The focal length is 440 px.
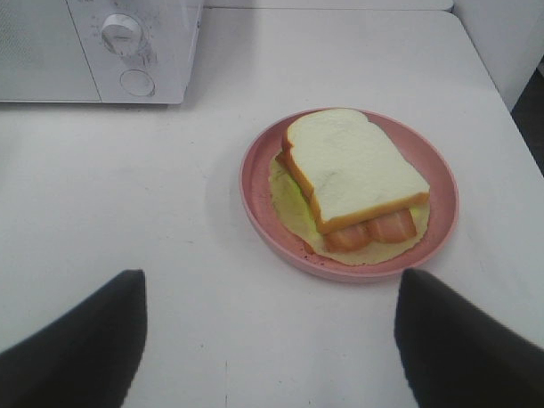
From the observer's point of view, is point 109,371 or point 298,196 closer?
point 109,371

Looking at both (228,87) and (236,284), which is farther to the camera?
(228,87)

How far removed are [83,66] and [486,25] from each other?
1.690 feet

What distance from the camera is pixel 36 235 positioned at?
0.423 metres

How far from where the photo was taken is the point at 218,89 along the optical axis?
558mm

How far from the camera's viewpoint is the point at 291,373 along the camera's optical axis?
1.153 ft

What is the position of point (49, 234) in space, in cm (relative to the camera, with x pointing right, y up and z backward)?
(-20.9, -2.9, -42.4)

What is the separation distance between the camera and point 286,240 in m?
0.408

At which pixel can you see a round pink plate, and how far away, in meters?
(255, 185), 0.449 meters

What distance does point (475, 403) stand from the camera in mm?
83

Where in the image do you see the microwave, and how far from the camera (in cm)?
(42, 43), 44.7 cm

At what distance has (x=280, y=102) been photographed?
54.6 cm

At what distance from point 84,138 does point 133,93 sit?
0.075 m

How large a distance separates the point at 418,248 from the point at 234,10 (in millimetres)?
470

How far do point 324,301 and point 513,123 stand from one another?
33.6 cm

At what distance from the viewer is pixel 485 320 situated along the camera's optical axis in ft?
0.304

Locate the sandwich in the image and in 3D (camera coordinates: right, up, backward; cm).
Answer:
[353, 172], at (7.5, 2.9, -41.0)

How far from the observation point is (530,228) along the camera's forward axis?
440 millimetres

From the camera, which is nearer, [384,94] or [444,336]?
[444,336]

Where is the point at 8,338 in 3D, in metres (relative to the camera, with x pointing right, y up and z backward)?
(-0.211, -0.107, -0.364)
